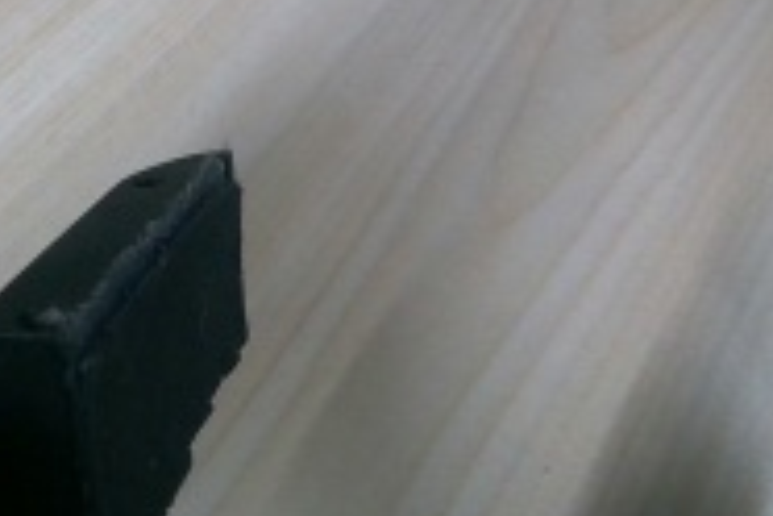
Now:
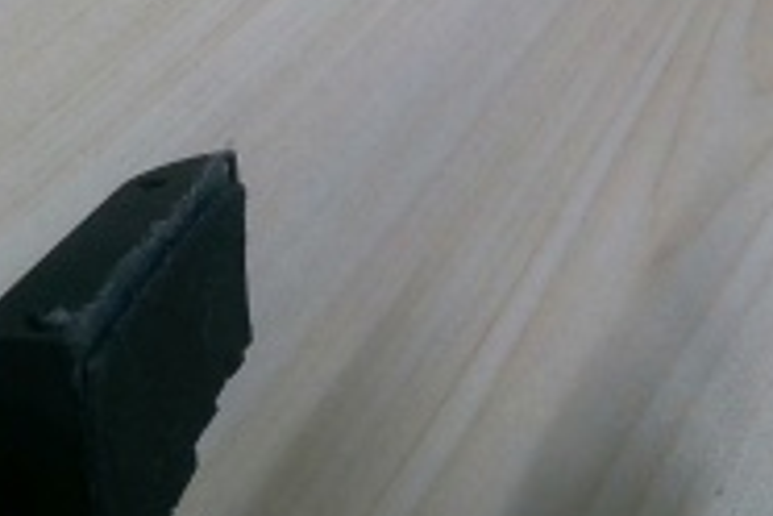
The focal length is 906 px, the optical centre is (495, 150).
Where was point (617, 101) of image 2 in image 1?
[462, 70]
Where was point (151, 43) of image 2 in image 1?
out of view
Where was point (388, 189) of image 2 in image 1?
hidden
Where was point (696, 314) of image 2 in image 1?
[534, 284]
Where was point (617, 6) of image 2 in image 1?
out of view
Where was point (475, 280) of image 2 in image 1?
[300, 262]
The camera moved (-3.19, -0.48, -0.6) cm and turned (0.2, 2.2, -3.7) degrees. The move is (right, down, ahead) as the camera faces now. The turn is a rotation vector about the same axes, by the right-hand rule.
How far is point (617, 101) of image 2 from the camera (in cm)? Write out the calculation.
In image 1: (462, 70)
Lens distortion: small
With the camera's turn undone = (462, 70) rotated by (-0.2, -2.2, 3.7) degrees = (432, 70)
Shift in x = 432 - 617 = -185 px
Pixels from centre = 432 - 495 = -63 px
Depth = (focal length * move right - pixels from centre * move ahead) / shift = (906 * (-3.19) - (-63) * (-0.6)) / (-185) = (-2890.14 - 37.8) / (-185) = -2927.94 / (-185) = 15.8 cm
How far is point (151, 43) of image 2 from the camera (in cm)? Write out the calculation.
In image 1: out of view, so can't triangulate
Depth: about 15.1 cm
